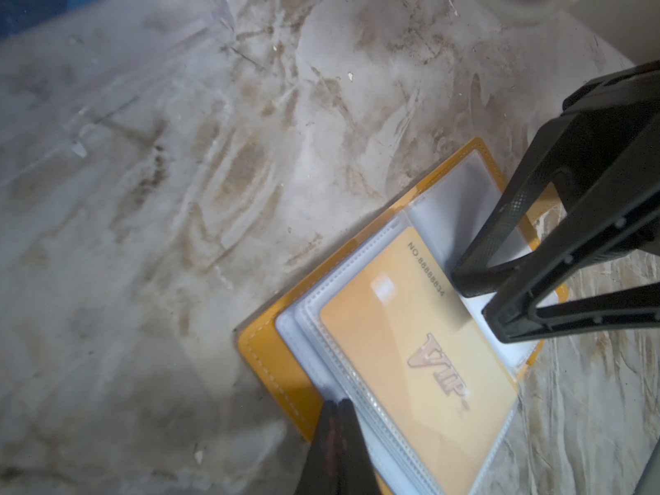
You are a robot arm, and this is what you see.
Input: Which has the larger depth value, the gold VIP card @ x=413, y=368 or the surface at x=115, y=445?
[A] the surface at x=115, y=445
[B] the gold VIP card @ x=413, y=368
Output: B
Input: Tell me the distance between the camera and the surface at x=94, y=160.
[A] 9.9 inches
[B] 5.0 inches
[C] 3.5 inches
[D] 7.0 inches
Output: C
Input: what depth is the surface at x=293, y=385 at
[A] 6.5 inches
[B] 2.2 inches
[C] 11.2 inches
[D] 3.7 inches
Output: D
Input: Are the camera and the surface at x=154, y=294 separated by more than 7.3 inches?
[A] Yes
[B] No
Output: B
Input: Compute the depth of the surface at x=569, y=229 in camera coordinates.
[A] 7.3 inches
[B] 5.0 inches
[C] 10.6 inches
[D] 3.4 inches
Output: D
